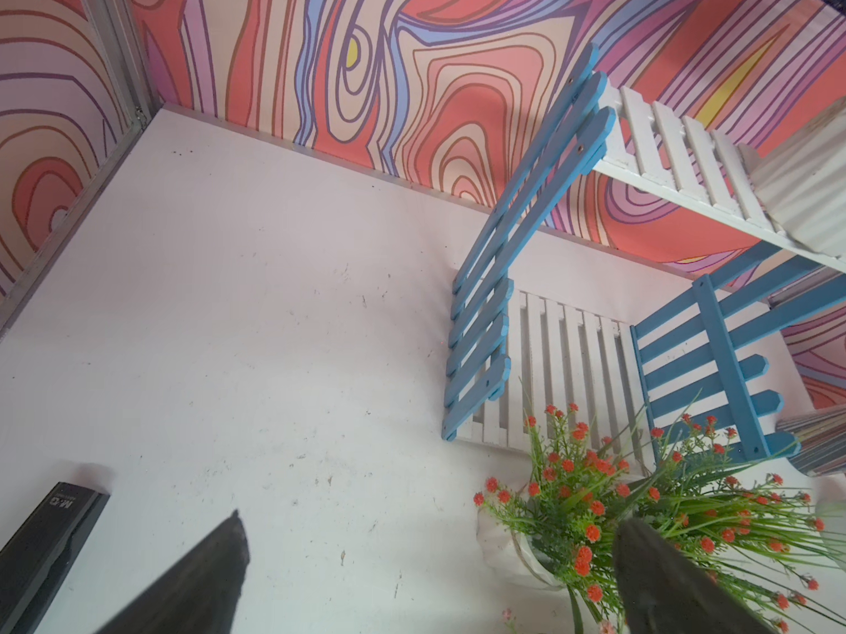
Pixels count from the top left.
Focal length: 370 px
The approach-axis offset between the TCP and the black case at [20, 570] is 3.6 in.
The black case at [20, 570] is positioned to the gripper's left.
